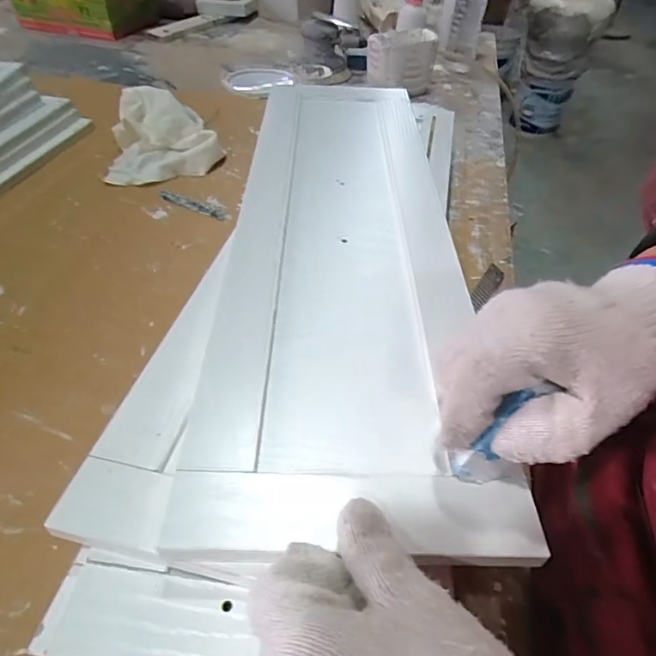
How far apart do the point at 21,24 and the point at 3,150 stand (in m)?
0.641

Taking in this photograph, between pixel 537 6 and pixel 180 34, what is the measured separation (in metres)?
1.945

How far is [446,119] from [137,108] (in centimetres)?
40.1

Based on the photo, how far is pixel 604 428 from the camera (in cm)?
20.5

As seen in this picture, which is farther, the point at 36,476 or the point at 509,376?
the point at 36,476

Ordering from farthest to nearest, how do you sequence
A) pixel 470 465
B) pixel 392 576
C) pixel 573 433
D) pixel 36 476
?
1. pixel 36 476
2. pixel 470 465
3. pixel 573 433
4. pixel 392 576

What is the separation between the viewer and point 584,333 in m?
0.202

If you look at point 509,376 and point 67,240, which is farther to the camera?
point 67,240

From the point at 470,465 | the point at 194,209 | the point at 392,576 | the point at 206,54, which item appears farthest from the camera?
the point at 206,54

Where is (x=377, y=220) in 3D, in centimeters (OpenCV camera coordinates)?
(5.2, -11.3, 50.4)

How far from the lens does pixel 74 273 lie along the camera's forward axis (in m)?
0.457

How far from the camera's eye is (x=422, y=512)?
0.233 meters

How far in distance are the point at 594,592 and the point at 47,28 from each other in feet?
4.277

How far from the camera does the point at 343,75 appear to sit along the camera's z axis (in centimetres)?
87.3

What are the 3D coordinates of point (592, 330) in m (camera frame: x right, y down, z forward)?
(0.113, 0.001, 0.204)

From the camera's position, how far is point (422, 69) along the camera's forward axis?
79.8 cm

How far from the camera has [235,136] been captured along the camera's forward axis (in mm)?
686

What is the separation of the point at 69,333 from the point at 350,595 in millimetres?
323

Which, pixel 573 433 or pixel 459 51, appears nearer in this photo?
pixel 573 433

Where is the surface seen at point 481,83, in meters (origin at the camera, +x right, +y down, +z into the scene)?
(0.282, -0.450, 0.885)

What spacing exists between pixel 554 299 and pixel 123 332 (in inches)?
13.20

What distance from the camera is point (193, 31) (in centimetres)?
105.5

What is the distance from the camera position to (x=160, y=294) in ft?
1.463
